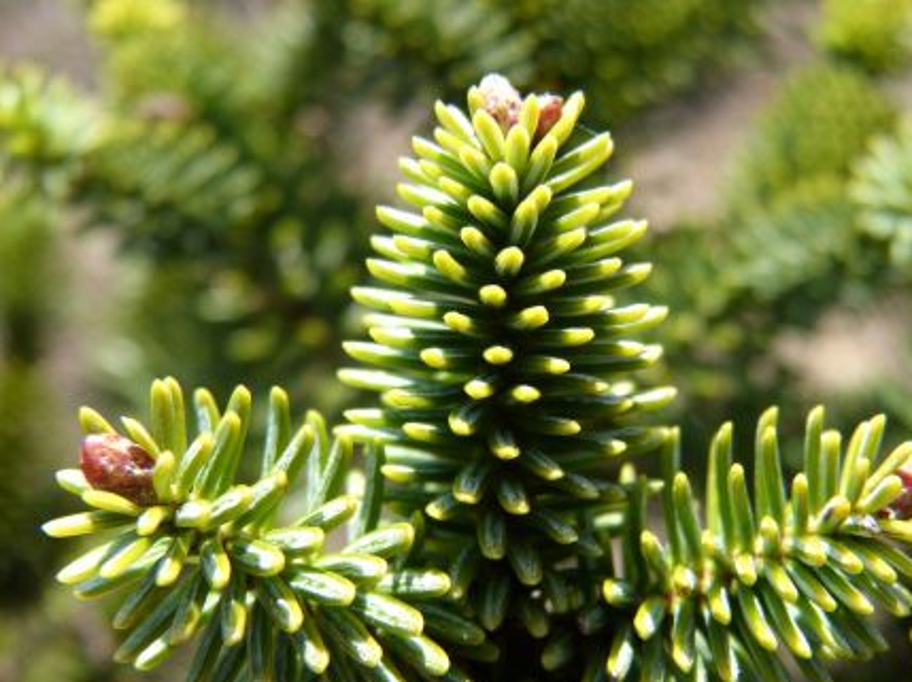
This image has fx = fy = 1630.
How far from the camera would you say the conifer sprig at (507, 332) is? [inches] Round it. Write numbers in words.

nine inches

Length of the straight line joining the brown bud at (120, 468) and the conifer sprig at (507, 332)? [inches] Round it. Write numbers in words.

two inches

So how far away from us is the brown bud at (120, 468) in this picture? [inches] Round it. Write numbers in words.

eight inches

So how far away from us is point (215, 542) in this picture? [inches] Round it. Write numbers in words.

eight inches

